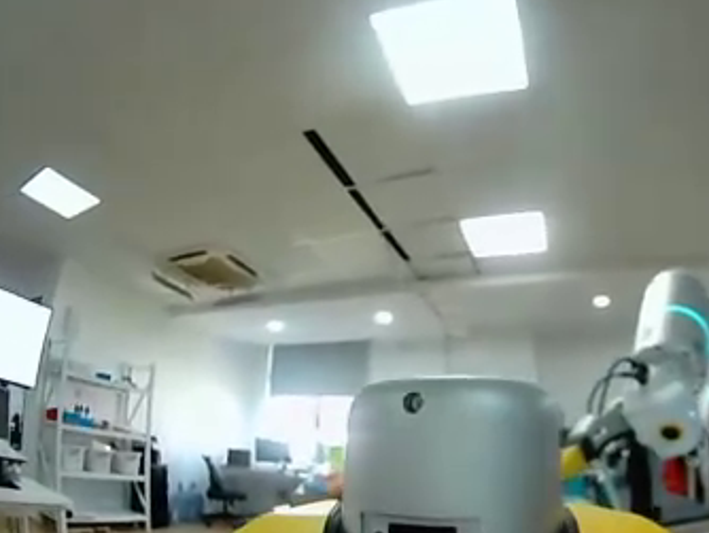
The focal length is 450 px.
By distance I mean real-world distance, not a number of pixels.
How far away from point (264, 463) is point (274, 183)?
3899mm

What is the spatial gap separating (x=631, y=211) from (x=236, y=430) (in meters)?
5.304

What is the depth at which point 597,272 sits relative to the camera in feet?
11.721

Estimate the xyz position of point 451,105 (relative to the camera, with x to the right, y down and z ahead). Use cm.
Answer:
(45.4, -82.9, 215.2)

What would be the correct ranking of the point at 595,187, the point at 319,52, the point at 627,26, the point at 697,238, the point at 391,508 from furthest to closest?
the point at 697,238 → the point at 595,187 → the point at 319,52 → the point at 627,26 → the point at 391,508

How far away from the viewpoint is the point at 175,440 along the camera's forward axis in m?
4.837

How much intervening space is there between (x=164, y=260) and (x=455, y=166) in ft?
9.396

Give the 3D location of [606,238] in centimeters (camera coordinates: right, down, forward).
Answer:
(196.8, -25.8, 316.6)

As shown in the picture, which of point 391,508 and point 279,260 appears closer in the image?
point 391,508

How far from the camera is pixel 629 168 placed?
92.72 inches

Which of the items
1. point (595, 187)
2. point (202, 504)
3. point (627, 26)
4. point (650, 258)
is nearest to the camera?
point (627, 26)

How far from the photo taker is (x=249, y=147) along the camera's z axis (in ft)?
8.418

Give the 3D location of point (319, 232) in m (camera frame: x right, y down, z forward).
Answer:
(-0.276, -0.263, 3.493)

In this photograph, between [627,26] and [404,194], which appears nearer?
[627,26]

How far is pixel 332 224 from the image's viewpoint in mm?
3374

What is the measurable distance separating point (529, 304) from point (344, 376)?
2423 mm

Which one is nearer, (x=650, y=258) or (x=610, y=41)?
(x=610, y=41)

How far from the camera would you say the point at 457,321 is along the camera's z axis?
4953 millimetres

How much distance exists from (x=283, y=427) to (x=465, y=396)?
5.801 metres

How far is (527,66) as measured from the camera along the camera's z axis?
6.033 feet

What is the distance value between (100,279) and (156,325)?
930 millimetres

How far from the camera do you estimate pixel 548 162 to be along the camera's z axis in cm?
244.8

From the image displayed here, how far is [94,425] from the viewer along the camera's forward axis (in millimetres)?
3629
